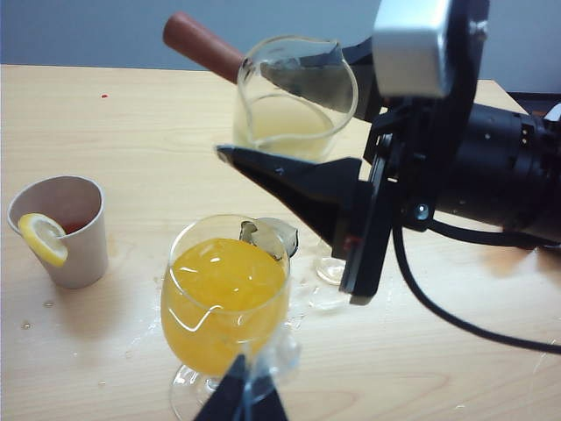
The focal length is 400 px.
> Which object, the point at x=396, y=145 or the point at x=396, y=338, has more distance to the camera?
the point at x=396, y=338
> Estimate depth: the point at x=322, y=49.
about 20.0 centimeters
> camera to the point at x=524, y=17 distance pls
about 215.5 centimeters
> depth from camera for the point at x=471, y=323
about 45.0 centimeters
> What depth would a depth sensor at the camera report for the point at x=226, y=104?
about 65.4 centimeters
